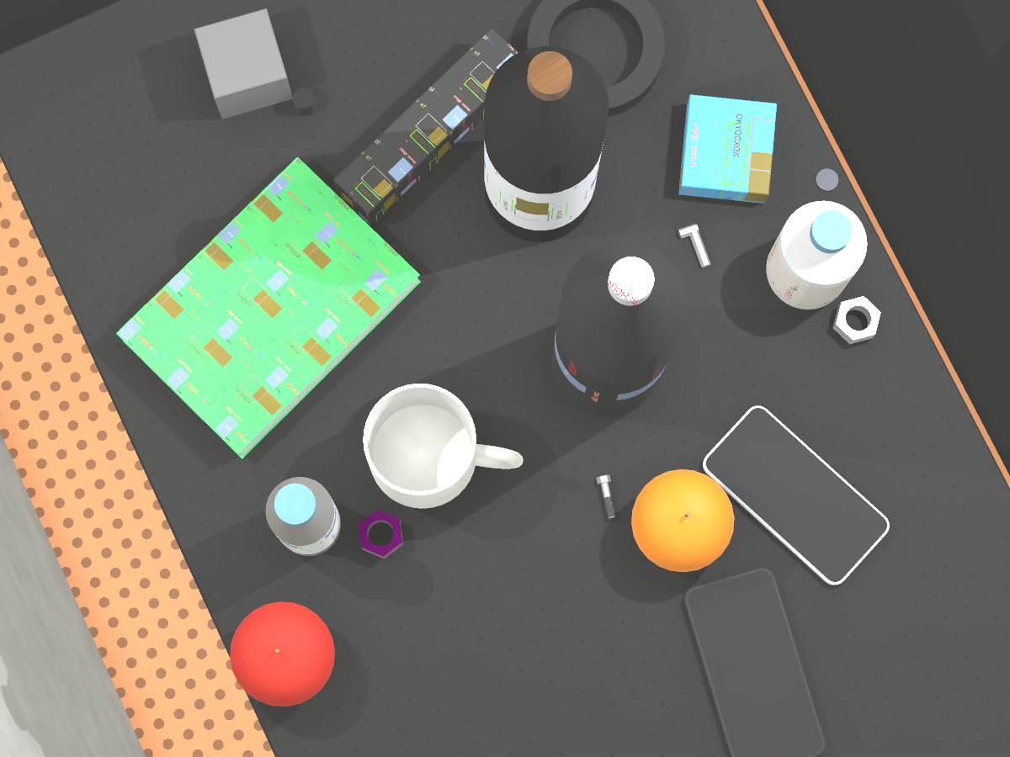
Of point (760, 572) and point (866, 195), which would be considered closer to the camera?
point (760, 572)

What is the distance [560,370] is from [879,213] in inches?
39.56

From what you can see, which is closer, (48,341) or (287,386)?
(287,386)

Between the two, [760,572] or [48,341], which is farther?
[48,341]

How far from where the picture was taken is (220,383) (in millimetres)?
1797

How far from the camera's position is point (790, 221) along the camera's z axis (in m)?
1.751

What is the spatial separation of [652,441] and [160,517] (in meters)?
0.955

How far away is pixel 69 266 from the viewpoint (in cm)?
184.0

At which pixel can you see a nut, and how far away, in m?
(862,307), 1.826 m

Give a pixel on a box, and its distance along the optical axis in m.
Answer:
(422, 132), 1.812 m

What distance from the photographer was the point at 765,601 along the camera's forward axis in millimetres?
1791

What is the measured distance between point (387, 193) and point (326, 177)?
0.242 ft

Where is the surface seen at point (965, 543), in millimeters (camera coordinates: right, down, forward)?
(362, 130, 1808)

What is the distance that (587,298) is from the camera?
1569 millimetres

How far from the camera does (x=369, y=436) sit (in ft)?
5.782

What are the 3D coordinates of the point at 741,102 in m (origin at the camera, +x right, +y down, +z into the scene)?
(0.188, -0.220, 1.838)

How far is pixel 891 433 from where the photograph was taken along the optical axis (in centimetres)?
182.3

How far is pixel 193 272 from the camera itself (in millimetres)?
1812

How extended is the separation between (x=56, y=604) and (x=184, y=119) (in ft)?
2.525
